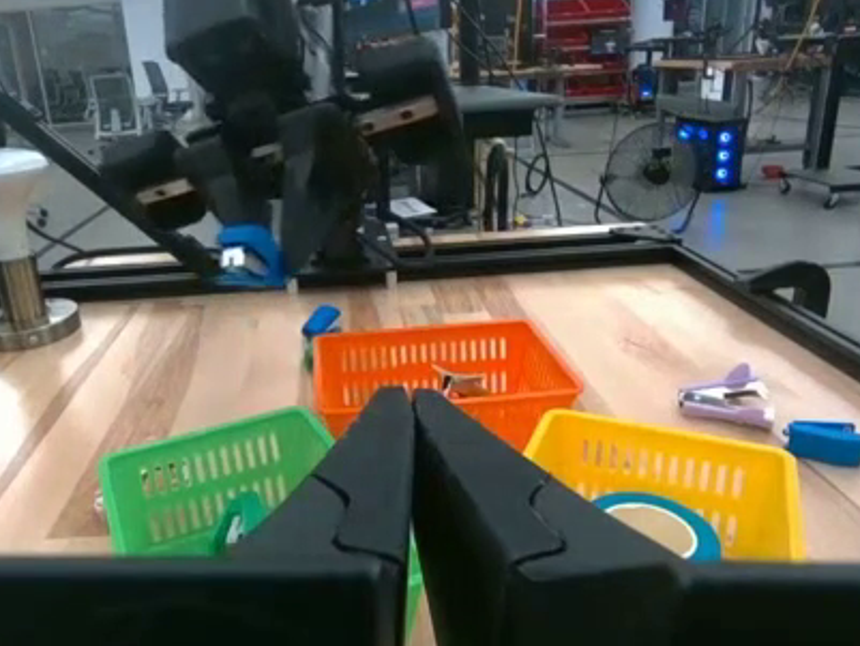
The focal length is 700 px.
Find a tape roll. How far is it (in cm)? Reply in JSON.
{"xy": [655, 516], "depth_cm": 33.1}
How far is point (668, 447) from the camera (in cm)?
34.0
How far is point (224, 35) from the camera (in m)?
0.311
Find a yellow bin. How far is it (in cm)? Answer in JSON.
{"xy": [732, 477], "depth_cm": 32.8}
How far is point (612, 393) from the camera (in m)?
0.497
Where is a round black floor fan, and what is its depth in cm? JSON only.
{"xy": [650, 189], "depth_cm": 340.6}
